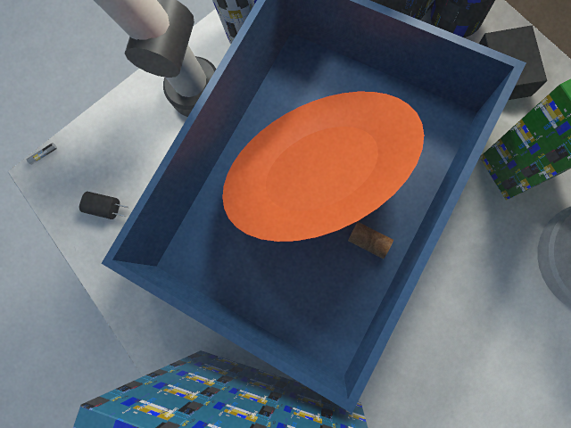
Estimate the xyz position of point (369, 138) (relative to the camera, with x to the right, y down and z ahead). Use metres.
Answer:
(0.100, -0.089, 0.497)

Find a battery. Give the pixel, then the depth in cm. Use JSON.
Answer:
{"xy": [41, 153], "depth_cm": 60.8}

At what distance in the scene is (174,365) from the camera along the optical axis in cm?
44.0

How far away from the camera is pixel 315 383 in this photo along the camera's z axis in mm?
407

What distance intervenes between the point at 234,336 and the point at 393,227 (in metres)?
0.249

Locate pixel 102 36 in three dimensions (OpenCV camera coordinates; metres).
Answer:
(-0.618, -0.600, 1.418)

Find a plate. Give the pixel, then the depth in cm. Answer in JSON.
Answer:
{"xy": [323, 166], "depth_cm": 49.9}

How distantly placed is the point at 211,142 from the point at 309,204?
0.538ft

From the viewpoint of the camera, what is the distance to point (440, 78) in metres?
0.527

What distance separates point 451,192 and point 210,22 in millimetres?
436

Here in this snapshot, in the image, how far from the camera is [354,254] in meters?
0.541

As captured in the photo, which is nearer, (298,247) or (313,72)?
(298,247)

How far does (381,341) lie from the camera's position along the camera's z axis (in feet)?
1.338

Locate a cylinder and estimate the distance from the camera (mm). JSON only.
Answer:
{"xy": [370, 240], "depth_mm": 515}

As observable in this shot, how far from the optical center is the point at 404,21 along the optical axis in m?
0.466

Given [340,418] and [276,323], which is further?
[276,323]

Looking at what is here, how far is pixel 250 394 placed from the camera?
1.358 ft

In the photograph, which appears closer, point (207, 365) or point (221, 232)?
point (207, 365)

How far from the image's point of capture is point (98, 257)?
0.581 m

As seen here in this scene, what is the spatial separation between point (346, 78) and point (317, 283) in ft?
0.942

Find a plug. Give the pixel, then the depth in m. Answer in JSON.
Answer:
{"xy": [100, 205], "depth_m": 0.568}
